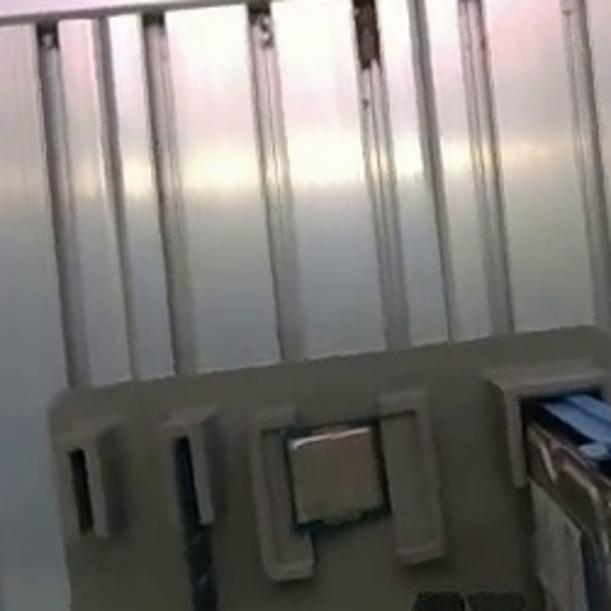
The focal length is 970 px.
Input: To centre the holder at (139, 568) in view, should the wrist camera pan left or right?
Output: left
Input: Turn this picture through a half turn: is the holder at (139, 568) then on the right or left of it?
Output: right
